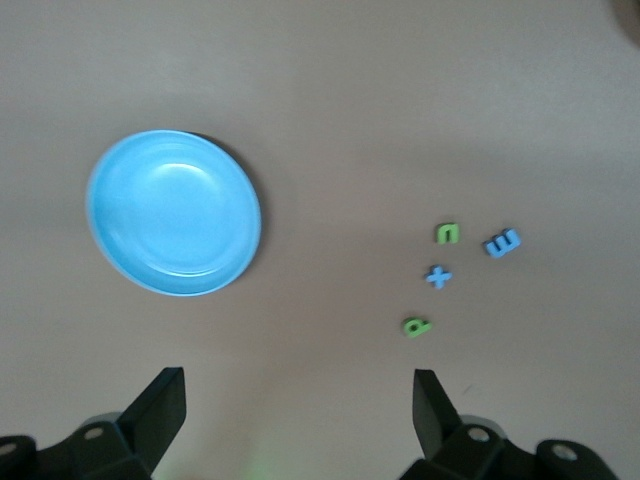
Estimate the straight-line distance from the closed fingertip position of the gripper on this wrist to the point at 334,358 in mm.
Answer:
386

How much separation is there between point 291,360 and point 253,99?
13.49 inches

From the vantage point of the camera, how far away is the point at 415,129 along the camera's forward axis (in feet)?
1.437

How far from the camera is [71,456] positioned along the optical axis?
97mm

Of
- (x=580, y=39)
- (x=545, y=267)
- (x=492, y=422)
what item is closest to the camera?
(x=580, y=39)

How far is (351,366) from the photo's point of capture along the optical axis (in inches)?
21.30

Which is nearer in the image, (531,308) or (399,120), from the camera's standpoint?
(399,120)

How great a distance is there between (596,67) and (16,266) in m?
0.733

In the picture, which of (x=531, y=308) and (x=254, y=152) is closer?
(x=254, y=152)

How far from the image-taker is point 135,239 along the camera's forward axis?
1.563 ft

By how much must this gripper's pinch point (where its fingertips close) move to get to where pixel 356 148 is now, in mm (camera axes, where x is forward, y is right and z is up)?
(281, 49, 172)

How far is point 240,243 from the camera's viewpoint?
0.471m

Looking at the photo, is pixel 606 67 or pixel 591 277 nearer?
pixel 606 67

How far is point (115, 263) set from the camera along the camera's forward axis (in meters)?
0.467

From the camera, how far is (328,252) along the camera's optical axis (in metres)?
0.487

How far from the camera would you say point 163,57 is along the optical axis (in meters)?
0.417

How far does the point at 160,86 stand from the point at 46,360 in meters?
0.419

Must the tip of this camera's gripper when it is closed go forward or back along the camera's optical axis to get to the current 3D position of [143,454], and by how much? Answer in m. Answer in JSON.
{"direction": "back", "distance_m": 0.044}

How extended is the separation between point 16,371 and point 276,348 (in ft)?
1.246

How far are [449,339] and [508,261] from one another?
130 millimetres

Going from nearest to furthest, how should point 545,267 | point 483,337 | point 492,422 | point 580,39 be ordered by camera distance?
point 580,39 → point 545,267 → point 483,337 → point 492,422

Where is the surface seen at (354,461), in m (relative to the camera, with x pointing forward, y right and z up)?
(0.599, 0.049, -0.338)

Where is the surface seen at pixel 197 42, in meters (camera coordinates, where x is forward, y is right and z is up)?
(0.412, -0.135, 0.216)

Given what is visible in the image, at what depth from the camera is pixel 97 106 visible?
0.434 m

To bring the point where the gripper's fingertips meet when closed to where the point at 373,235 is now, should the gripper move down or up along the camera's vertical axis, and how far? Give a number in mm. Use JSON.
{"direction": "up", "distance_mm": 73}

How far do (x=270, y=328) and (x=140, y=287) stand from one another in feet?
0.587

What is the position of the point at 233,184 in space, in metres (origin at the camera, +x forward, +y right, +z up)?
(0.451, -0.104, 0.070)
